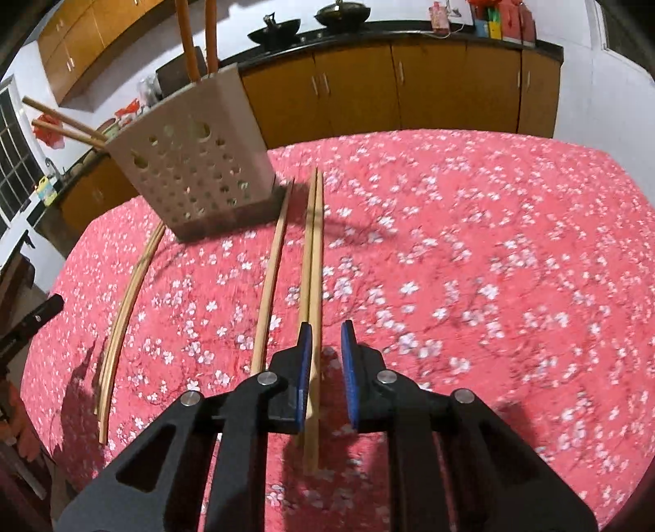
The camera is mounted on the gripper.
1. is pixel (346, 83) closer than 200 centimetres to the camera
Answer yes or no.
yes
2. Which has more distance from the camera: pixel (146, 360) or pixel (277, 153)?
pixel (277, 153)
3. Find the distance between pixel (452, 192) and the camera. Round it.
21 centimetres
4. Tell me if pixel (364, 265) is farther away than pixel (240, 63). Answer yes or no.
no
